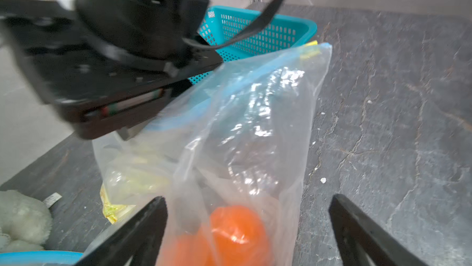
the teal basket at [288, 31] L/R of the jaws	Right.
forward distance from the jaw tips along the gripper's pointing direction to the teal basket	32 centimetres.
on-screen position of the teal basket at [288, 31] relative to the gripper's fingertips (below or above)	Above.
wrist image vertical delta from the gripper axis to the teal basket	5 centimetres up.
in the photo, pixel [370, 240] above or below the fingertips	Below.
